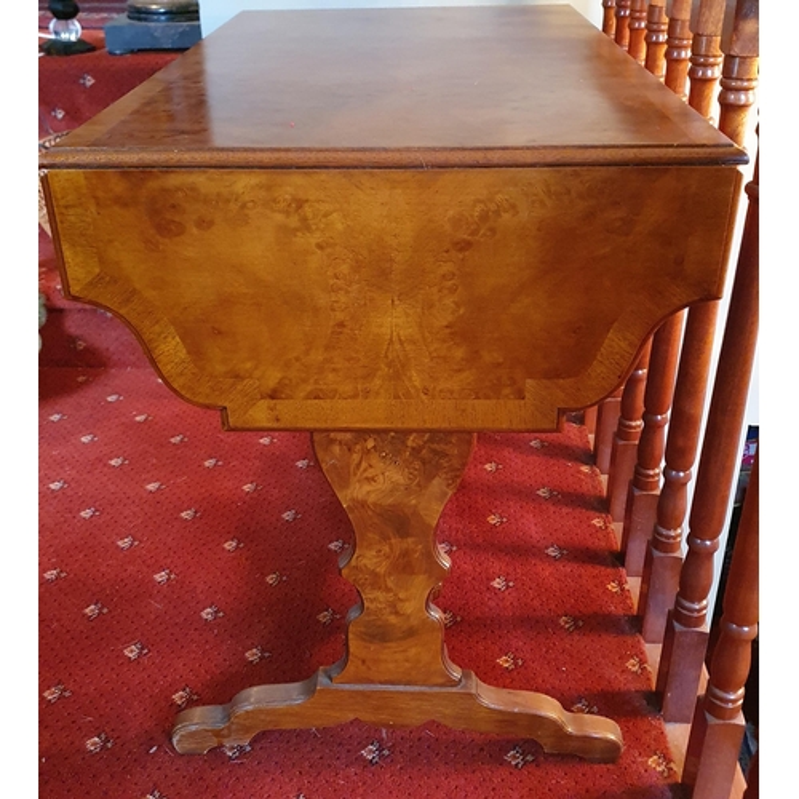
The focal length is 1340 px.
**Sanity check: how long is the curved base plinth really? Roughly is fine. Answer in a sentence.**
It's 0.5 m long.

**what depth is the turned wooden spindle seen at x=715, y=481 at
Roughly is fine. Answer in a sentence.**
It's 1.4 m away.

